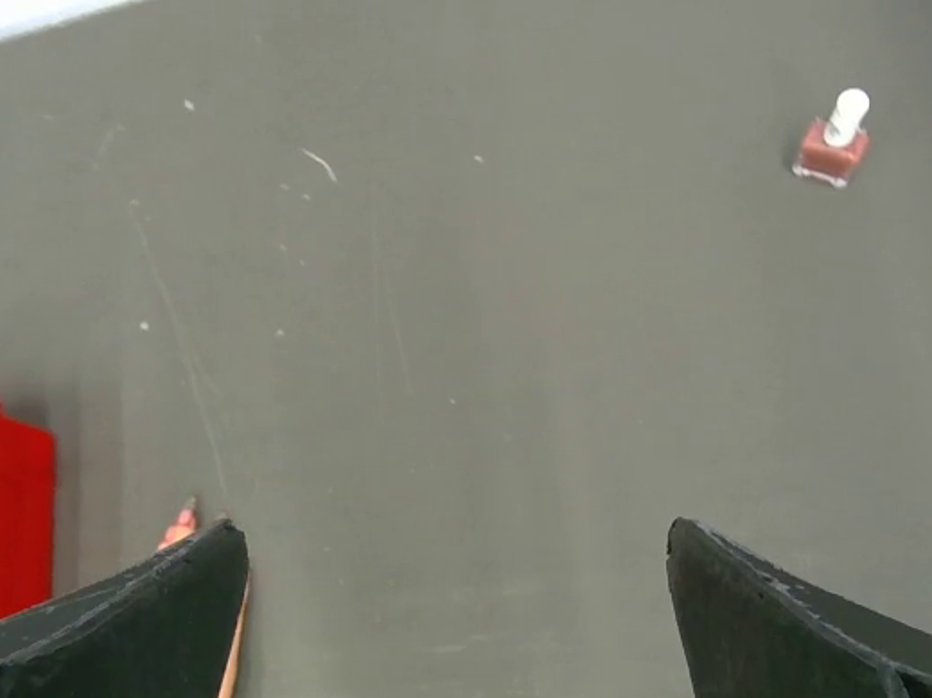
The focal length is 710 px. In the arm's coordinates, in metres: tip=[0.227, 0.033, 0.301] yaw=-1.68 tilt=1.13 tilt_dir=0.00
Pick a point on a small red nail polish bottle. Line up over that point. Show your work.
Small red nail polish bottle: at (835, 140)
Going straight down, the gripper lands at: (571, 586)
Offset right in the picture ≈ 0.166 m
Offset up in the picture ≈ 0.251 m
Picture right, in the arm's axes = (cos(yaw), sin(yaw)) = (cos(-1.68), sin(-1.68)) = (-0.109, -0.994)
Picture up, in the arm's axes = (-sin(yaw), cos(yaw)) = (0.994, -0.109)
Move = offset right × picture right + offset up × picture up = 0.166 × (-0.109, -0.994) + 0.251 × (0.994, -0.109) = (0.231, -0.192) m
Goal = tip + move = (0.227, 0.033) + (0.231, -0.192) = (0.458, -0.159) m
Length of the move = √(0.231² + (-0.192)²) = 0.300 m
Lined up to begin with (within 0.02 m)? 0.300 ≥ 0.02, so no
